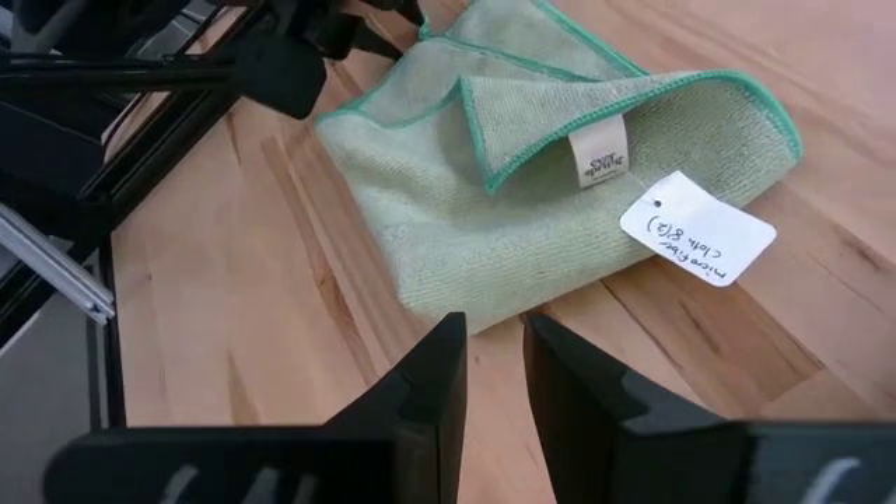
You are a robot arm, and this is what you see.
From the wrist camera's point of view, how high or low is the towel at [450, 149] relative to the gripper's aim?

19 mm up

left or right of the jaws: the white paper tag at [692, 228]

Right

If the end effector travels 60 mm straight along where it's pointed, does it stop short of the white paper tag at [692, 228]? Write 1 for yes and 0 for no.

1

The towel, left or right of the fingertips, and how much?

14 mm left

